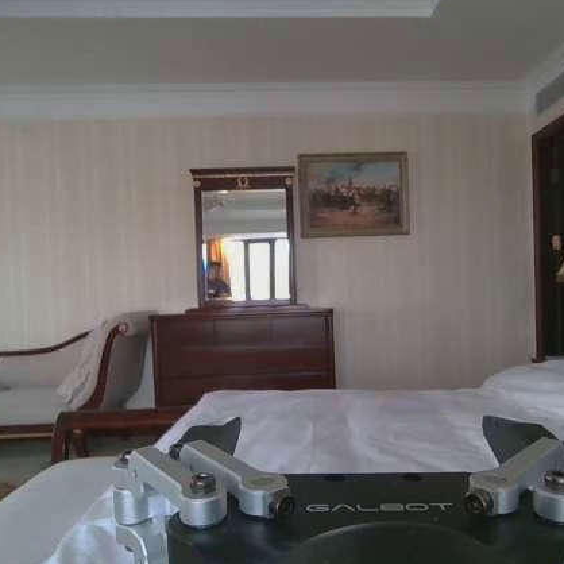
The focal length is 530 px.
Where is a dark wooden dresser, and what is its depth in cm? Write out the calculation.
Pixel: (246, 348)
Opposite edges: (154, 360), (333, 348)
Apparent span = sqrt((333 - 154)**2 + (360 - 348)**2) = 179 px
Real span ~ 113.5 cm
Depth = focal length * real span / apparent span = 530 * 113.5 / 179 = 336.1 cm
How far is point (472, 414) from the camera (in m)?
1.47
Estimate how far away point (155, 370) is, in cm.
335.6
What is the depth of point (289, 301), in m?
3.82
